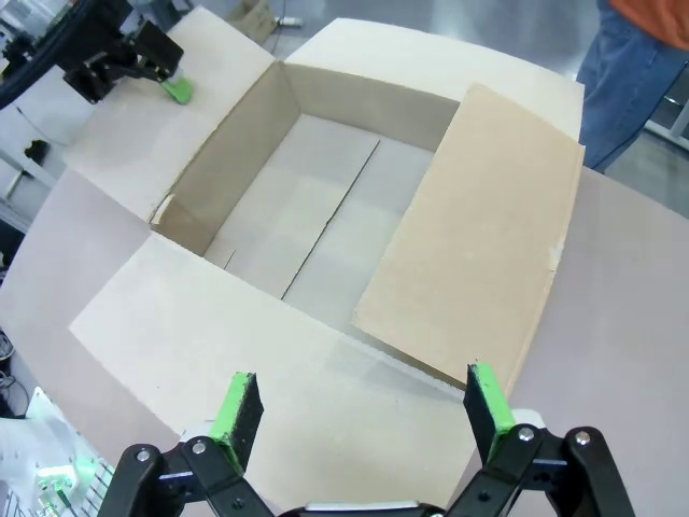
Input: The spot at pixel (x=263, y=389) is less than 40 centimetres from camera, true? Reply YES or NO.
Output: YES
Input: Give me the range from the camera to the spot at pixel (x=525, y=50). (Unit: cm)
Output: 151.4 centimetres
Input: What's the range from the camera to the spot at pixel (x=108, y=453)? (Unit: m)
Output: 0.384 metres
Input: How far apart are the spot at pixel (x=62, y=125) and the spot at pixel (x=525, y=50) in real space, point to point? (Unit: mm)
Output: 2765 millimetres
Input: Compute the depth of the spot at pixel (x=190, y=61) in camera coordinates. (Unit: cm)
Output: 36.9 centimetres
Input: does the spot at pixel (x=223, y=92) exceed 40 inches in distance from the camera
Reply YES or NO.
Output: NO
